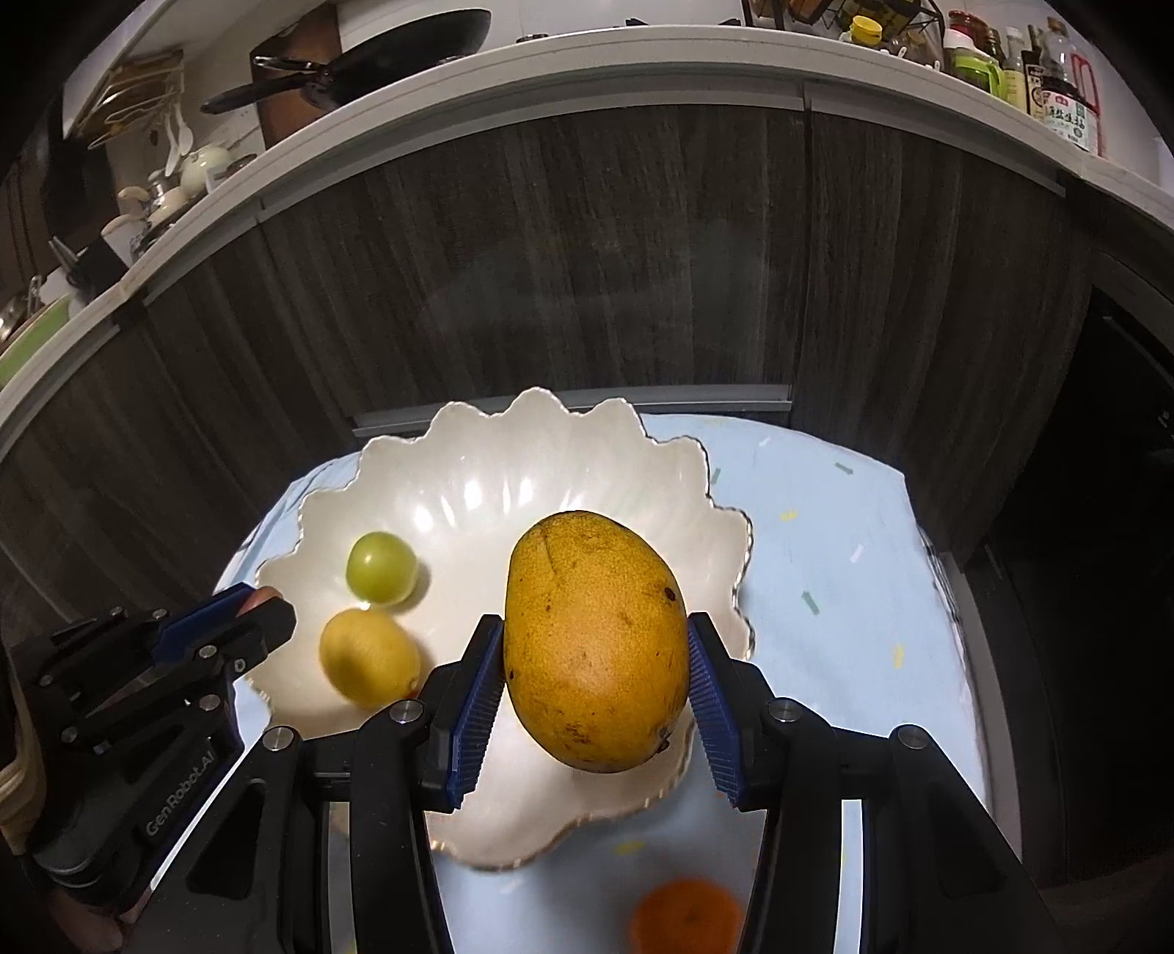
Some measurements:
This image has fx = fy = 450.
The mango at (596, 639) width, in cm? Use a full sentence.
The estimated width of the mango at (596, 639) is 5 cm.
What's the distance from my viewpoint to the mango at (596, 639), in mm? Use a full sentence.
The distance between the lens and the mango at (596, 639) is 98 mm.
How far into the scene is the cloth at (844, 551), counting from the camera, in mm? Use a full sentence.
The camera is separated from the cloth at (844, 551) by 257 mm.
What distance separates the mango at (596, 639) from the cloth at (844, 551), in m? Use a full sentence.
A string stretched from the mango at (596, 639) to the cloth at (844, 551) would measure 0.23 m.
